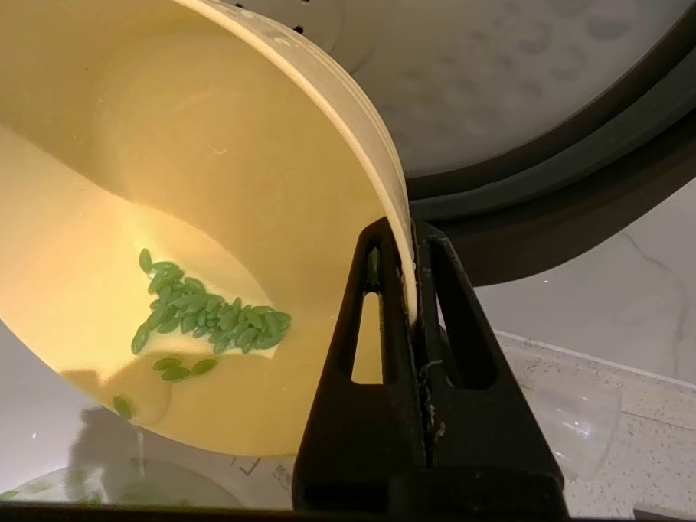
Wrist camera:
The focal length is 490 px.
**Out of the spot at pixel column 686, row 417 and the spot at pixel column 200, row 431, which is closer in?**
spot at pixel column 200, row 431

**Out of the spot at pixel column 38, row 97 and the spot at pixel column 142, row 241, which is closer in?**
spot at pixel column 38, row 97

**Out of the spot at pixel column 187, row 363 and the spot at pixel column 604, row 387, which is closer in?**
spot at pixel column 187, row 363

